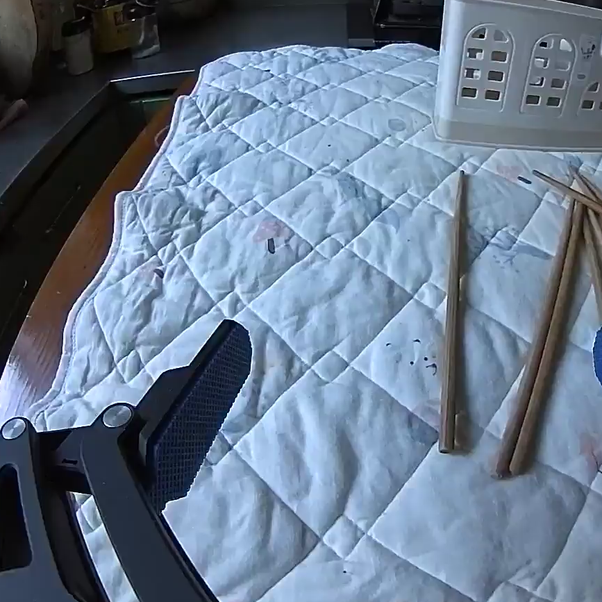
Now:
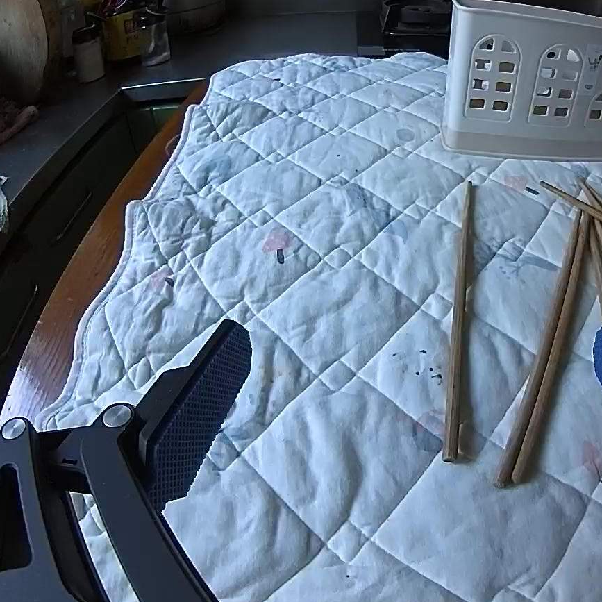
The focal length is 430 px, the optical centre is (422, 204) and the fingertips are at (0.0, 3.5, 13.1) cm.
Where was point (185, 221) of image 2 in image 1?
[175, 211]
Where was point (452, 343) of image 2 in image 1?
[446, 332]
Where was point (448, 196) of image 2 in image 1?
[440, 186]
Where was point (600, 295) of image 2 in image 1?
[595, 285]
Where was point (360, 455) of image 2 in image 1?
[354, 448]
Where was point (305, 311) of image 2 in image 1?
[296, 301]
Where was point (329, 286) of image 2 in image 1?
[321, 276]
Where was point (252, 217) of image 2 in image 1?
[242, 207]
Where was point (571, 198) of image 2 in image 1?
[564, 187]
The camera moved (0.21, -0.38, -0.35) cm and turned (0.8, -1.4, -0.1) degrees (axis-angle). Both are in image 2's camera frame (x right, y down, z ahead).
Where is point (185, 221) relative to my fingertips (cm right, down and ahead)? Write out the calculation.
Match in image 1: (175, 211)
Lens distortion: too large to triangulate
Depth ≈ 29.8 cm
Right of the camera ≈ -18.4 cm
Down from the camera ≈ 1.3 cm
Offset = (right, down, depth) − fingertips = (-18.4, 1.3, 29.8) − (0.0, 3.5, 13.1) = (-18.4, -2.2, 16.7) cm
Would closing now pinch that exact spot? no
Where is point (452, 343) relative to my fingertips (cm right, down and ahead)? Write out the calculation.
Match in image 1: (446, 332)
Lens distortion: small
Corrected for the turn = (446, 332) rotated by (-0.8, 1.4, 0.1) degrees = (456, 339)
Shift in x = 456 − 452 = 4 px, too small to triangulate
Depth ≈ 23.3 cm
Right of the camera ≈ 1.7 cm
Down from the camera ≈ 7.8 cm
Offset = (right, down, depth) − fingertips = (1.7, 7.8, 23.3) − (0.0, 3.5, 13.1) = (1.7, 4.3, 10.2) cm
Would closing now pinch that exact spot? no
